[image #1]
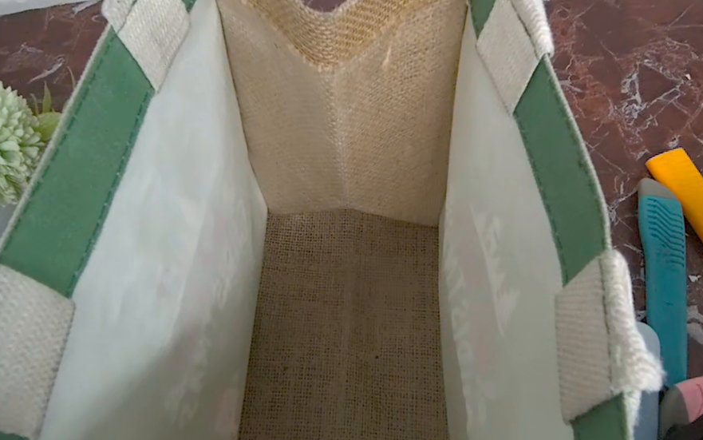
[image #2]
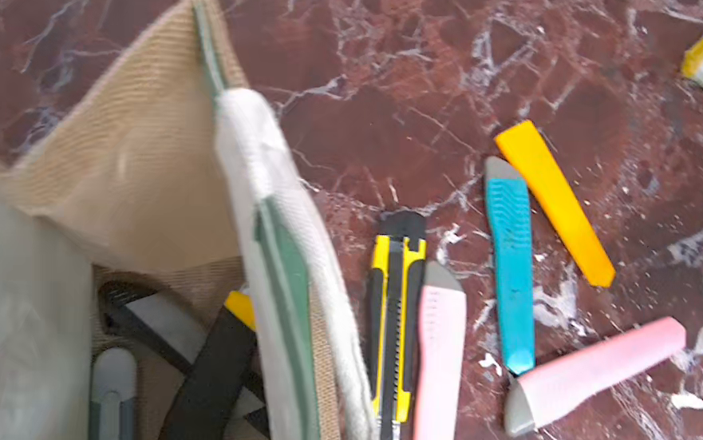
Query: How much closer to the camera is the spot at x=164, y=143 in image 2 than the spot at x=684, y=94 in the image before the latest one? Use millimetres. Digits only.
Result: 264
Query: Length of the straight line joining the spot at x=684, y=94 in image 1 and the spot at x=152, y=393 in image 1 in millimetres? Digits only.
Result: 507
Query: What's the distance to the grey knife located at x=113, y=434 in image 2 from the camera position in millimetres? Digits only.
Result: 351
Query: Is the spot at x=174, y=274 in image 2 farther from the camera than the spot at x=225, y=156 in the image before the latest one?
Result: yes
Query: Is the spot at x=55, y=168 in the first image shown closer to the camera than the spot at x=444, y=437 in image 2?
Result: yes
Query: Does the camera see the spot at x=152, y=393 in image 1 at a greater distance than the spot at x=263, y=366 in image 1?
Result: no
